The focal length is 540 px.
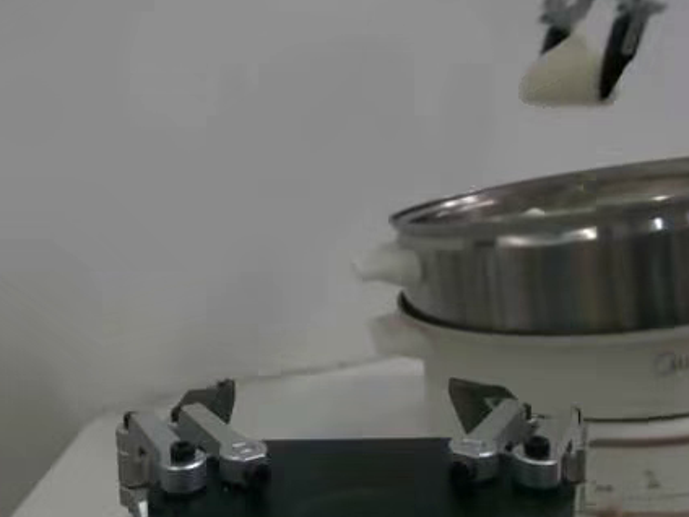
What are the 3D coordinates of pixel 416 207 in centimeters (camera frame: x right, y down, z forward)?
(6.9, -4.9, 52.2)

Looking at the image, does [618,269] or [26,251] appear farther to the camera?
[26,251]

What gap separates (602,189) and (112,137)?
576mm

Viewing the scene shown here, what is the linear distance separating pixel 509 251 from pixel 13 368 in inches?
26.81

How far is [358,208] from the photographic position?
727 millimetres

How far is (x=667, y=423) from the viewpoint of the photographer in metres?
0.323

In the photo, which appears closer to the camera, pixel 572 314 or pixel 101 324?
pixel 572 314

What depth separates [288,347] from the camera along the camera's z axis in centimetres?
74.4

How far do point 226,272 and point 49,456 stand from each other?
0.363m

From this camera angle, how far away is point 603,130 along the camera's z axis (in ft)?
2.462

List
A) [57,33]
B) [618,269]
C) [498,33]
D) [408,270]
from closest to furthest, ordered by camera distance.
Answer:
[618,269], [408,270], [57,33], [498,33]

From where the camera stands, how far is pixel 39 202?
2.203 ft

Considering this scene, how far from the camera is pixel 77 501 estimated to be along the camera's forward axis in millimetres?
509

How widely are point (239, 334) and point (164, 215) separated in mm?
190

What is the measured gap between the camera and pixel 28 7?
2.078 ft

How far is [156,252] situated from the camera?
701mm

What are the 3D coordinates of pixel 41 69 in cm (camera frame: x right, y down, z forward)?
(-38.1, -23.7, 64.7)

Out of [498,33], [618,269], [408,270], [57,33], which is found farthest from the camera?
[498,33]

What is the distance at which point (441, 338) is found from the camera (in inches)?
15.17

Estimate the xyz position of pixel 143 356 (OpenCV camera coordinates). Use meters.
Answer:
(-0.278, 0.135, 0.720)

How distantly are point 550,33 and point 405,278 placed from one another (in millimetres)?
270

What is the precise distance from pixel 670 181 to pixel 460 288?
0.920 feet
